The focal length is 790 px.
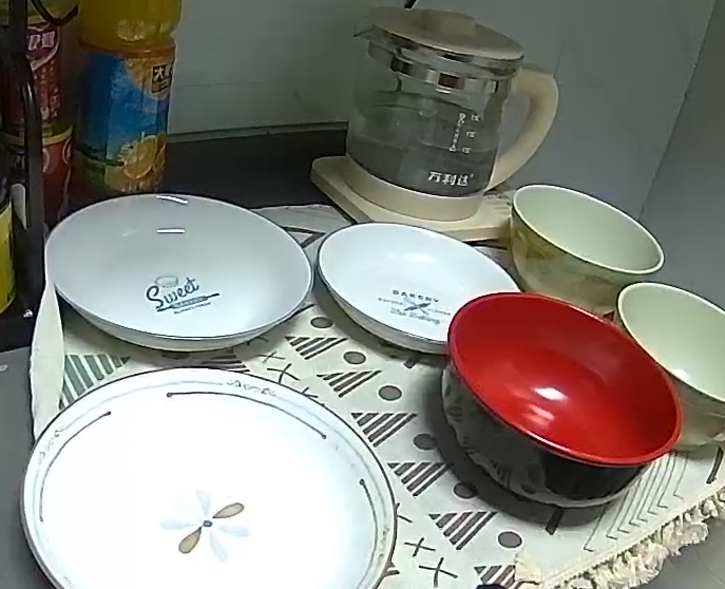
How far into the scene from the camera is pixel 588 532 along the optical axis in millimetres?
487

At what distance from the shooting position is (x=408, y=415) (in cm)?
53.5

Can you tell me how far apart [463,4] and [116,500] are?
698 mm

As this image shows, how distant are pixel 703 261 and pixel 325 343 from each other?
973 mm

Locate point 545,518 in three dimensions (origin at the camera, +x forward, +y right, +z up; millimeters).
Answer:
(484, 122, -140)

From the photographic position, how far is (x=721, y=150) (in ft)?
4.070

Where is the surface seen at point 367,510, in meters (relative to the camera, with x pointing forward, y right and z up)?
(0.426, 0.005, -0.119)

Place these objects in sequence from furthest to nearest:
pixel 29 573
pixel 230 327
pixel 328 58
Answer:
1. pixel 328 58
2. pixel 230 327
3. pixel 29 573

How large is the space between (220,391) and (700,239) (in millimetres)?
1091

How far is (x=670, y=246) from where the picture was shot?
1.359 metres

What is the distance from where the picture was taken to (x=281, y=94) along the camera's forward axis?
0.792 meters

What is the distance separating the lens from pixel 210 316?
572 millimetres

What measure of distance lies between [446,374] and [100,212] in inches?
12.19

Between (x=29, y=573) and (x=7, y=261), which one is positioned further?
(x=7, y=261)

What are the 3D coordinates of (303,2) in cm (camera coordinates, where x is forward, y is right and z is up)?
(74.3, -4.8, 29.0)

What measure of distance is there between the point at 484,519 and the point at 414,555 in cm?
6.5

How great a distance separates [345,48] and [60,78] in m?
0.329

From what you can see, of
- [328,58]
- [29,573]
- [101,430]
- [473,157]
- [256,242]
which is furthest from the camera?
[328,58]

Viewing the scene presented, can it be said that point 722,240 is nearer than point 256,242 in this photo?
No

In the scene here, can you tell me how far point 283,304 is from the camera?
22.59 inches

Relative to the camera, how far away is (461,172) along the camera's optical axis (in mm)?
719

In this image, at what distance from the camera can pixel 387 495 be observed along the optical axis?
0.422 m

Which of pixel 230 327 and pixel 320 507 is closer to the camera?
pixel 320 507
